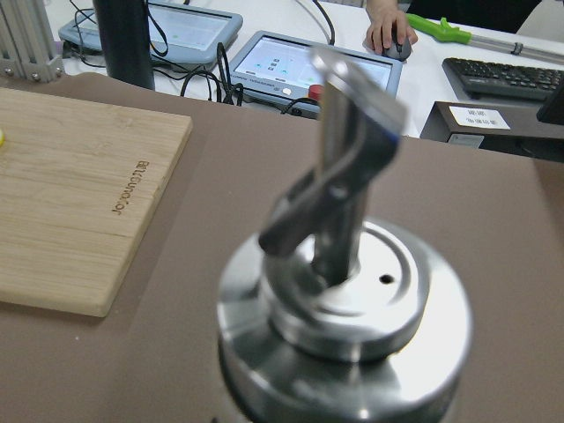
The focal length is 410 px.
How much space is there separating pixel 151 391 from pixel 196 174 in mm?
213

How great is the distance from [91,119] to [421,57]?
715mm

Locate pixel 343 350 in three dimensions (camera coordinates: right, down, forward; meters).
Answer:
(0.023, 0.053, 0.155)

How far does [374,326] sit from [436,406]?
41mm

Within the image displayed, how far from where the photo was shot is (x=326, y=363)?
160 mm

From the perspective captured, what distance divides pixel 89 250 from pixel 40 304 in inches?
1.98

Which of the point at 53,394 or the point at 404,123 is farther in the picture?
the point at 53,394

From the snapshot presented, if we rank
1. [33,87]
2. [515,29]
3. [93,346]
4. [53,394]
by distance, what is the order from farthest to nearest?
[515,29] > [33,87] > [93,346] > [53,394]

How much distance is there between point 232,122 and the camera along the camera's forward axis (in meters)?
0.48

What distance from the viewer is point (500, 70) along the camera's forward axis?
0.81 metres

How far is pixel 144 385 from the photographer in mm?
270

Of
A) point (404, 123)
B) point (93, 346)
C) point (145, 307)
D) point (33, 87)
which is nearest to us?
point (404, 123)

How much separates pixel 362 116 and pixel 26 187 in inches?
13.32

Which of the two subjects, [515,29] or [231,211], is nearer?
[231,211]

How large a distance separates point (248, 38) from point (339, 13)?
29.4 centimetres

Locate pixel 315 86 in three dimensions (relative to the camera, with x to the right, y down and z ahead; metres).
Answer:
(0.052, -0.197, 0.650)

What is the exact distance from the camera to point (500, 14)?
1194 mm

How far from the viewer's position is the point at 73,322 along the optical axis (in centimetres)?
29.4

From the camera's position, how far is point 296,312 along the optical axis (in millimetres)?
162

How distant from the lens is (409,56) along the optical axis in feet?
2.88

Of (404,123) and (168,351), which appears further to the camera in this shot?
(168,351)

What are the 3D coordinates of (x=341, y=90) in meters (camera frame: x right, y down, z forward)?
(0.018, -0.038, 0.128)

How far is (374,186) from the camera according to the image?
1.409ft
